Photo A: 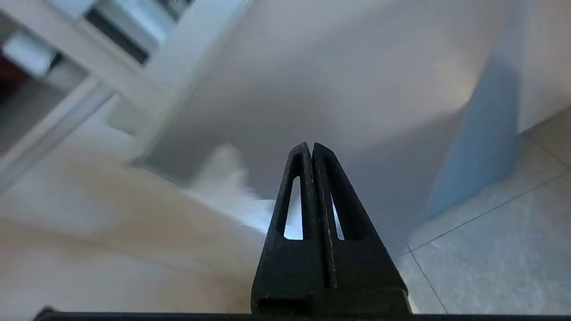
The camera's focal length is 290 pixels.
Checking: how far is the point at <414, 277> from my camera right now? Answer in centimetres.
113.0cm

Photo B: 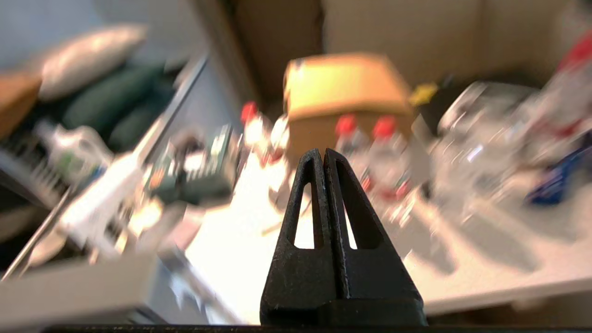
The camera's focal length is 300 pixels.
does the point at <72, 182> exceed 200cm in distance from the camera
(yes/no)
No

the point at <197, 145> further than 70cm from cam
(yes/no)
Yes

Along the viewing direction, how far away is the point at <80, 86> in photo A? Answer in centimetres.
51.8cm

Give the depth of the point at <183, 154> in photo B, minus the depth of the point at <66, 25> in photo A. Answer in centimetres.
52.7cm

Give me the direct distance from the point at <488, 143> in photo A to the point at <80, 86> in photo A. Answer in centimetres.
116.7cm

